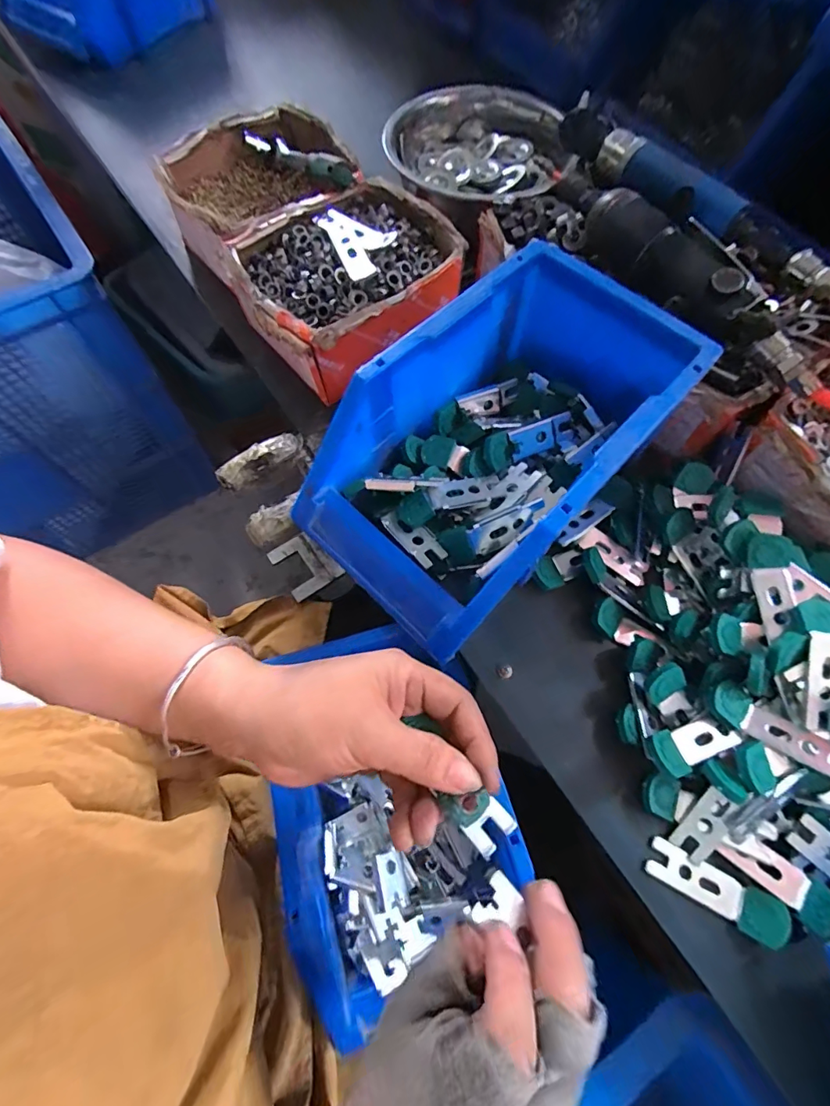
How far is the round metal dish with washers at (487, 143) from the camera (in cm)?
46.8
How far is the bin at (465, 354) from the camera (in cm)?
31.8
